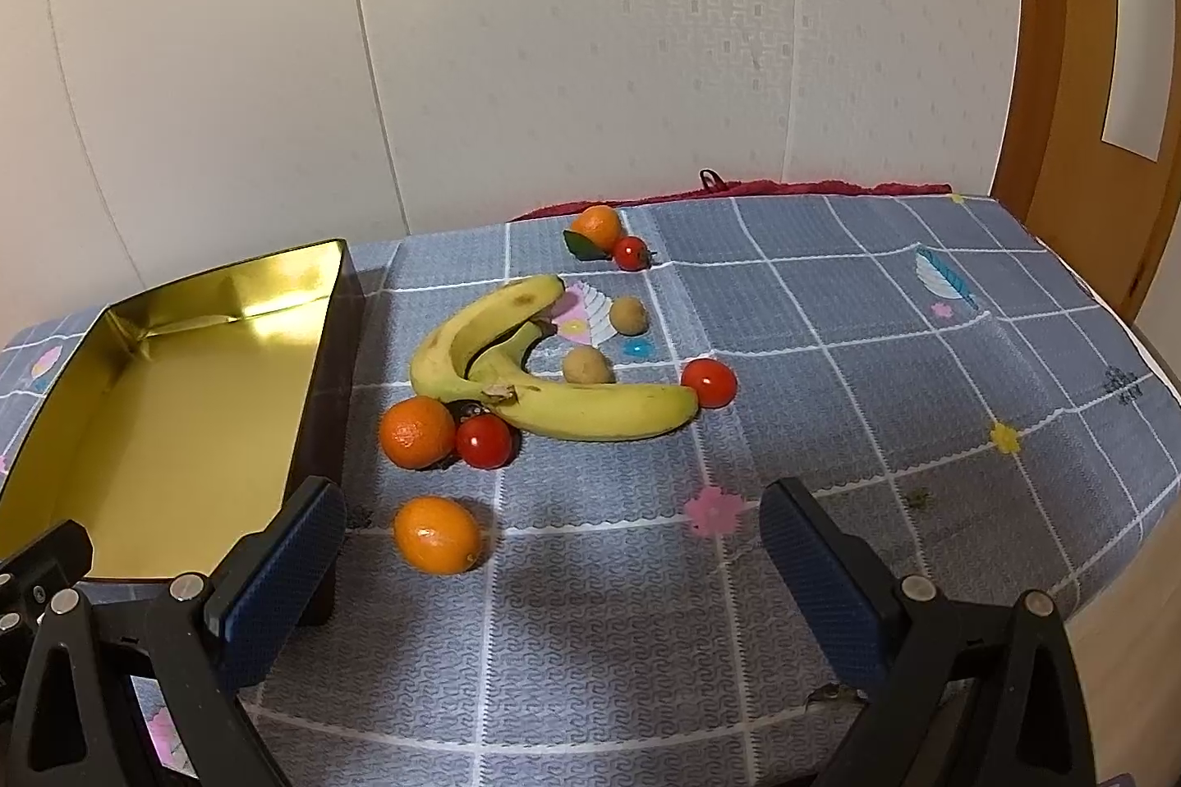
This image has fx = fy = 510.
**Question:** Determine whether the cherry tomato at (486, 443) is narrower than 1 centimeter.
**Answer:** no

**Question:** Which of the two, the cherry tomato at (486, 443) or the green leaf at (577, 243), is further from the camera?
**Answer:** the green leaf

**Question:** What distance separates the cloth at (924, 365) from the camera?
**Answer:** ~27.7 centimeters

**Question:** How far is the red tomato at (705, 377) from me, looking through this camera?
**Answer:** ~26.8 centimeters

